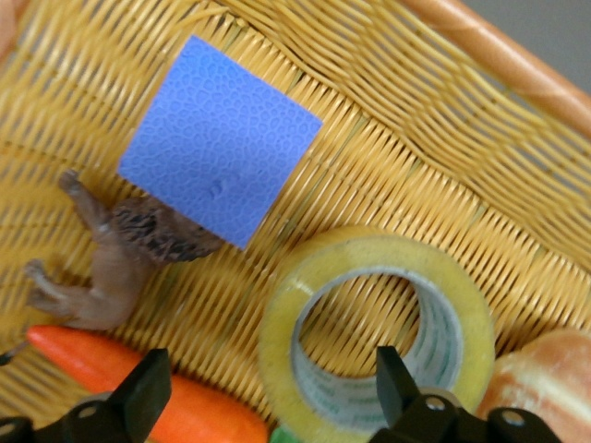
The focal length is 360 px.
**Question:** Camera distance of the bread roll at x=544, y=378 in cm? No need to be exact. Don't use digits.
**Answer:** Eighteen centimetres

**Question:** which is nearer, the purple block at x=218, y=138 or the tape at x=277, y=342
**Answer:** The purple block

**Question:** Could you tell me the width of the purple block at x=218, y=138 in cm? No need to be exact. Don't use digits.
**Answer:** Six centimetres

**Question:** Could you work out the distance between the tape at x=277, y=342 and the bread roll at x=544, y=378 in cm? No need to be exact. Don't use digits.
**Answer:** Fourteen centimetres

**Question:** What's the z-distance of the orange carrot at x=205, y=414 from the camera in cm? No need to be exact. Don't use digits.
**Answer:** Nineteen centimetres

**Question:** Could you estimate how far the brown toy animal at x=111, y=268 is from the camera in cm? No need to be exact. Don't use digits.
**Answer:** Eighteen centimetres

